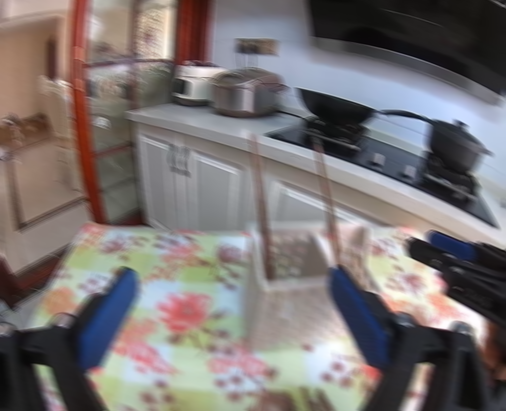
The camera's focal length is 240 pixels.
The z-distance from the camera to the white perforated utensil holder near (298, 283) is 7.7 in.
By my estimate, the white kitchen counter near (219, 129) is 32.0 in from the camera.
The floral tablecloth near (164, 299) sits 12.6 in from the camera.
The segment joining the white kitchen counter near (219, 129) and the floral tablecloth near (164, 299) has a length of 25.0 in.
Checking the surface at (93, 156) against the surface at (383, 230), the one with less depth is the surface at (383, 230).
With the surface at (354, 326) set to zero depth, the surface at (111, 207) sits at 49.0 in.
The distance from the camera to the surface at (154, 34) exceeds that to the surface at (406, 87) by 10.3 in.
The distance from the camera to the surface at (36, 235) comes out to 49.6 in.
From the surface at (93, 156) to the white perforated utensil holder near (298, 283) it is 51.8 in.
